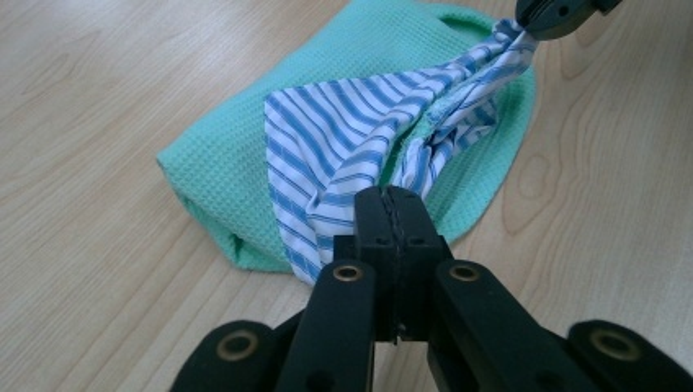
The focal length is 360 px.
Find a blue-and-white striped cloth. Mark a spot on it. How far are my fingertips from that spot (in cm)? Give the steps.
Where the fingertips would meet: pixel (376, 219), depth: about 11.4 cm
Blue-and-white striped cloth: pixel (419, 113), depth: about 13.8 cm
Forward = object depth - fingertip depth = 13.8 - 11.4 = 2.4 cm
Right of the fingertips: about 1.9 cm
Down from the fingertips: about -4.0 cm
Distance = sqrt(forward^2 + right^2 + down^2) = sqrt(2.4^2 + 1.9^2 + (-4.0)^2) = 5.0 cm
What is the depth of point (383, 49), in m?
0.185
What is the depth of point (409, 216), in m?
0.087
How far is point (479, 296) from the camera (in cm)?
6.5
